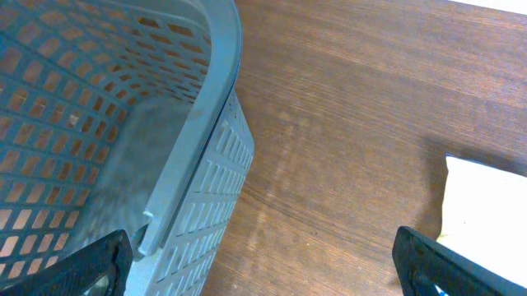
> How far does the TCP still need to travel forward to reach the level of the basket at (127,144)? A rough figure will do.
33 cm
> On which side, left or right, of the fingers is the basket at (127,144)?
left
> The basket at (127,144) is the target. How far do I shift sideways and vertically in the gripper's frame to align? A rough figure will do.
left by 23 cm and down by 12 cm
